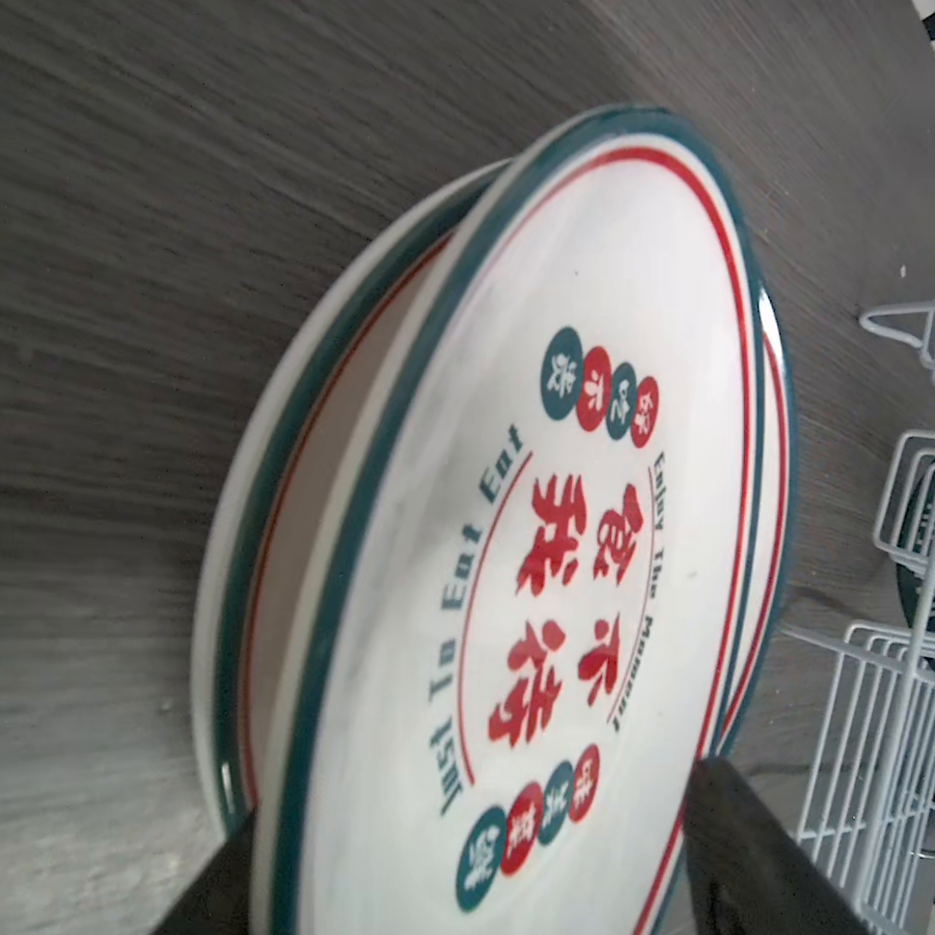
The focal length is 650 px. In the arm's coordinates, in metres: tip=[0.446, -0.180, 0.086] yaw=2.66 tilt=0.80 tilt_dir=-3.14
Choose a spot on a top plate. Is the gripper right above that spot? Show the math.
Top plate: at (533, 579)
Going straight down, the gripper lands at: (385, 715)
Offset right in the image ≈ 0.048 m
Offset up in the image ≈ 0.010 m
Image right, in the arm's axes = (cos(yaw), sin(yaw)) = (cos(2.66), sin(2.66)) = (-0.886, 0.463)
Image up, in the arm's axes = (-sin(yaw), cos(yaw)) = (-0.463, -0.886)
Move = offset right × image right + offset up × image up = 0.048 × (-0.886, 0.463) + 0.010 × (-0.463, -0.886) = (-0.047, 0.013) m
New position = tip + move = (0.446, -0.180) + (-0.047, 0.013) = (0.399, -0.167) m
Distance to move = √((-0.047)² + 0.013²) = 0.049 m
Lined up (within 0.02 m)? 0.049 ≥ 0.02, so no
